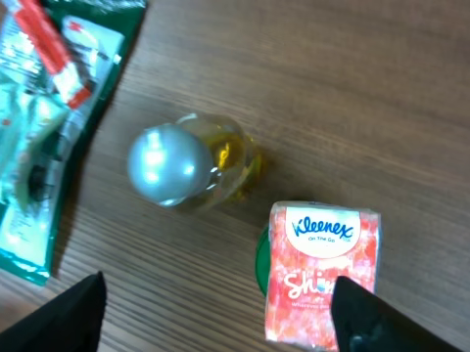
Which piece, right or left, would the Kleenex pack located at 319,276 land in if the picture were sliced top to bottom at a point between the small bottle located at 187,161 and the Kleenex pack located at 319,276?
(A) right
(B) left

(A)

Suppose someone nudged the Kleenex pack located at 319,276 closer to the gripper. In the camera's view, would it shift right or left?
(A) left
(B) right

(A)

